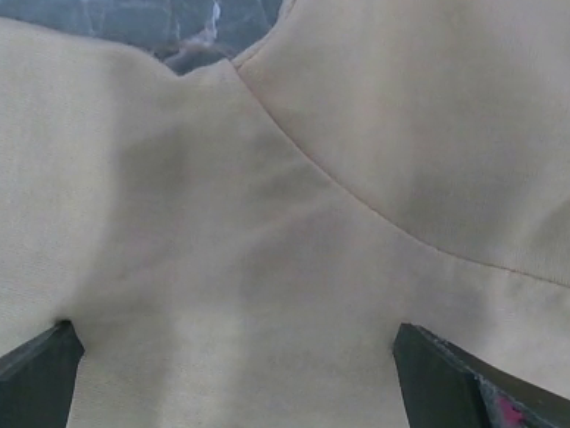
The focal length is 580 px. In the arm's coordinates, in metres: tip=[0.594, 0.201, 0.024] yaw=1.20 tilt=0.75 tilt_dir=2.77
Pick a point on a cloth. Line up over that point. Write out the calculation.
Cloth: pixel (462, 146)
Where the gripper would land: (235, 335)
Gap right in the image ≈ 0.057 m
Gap up in the image ≈ 0.048 m
Image right, in the arm's axes = (cos(yaw), sin(yaw)) = (cos(1.20), sin(1.20)) = (0.362, 0.932)
Image up, in the arm's axes = (-sin(yaw), cos(yaw)) = (-0.932, 0.362)
Move = gap right × image right + gap up × image up = 0.057 × (0.362, 0.932) + 0.048 × (-0.932, 0.362) = (-0.024, 0.071) m
Goal = tip + move = (0.594, 0.201) + (-0.024, 0.071) = (0.570, 0.272) m
Length of the move = √((-0.024)² + 0.071²) = 0.075 m
Lined up before moving (within 0.02 m)? 0.075 ≥ 0.02, so no
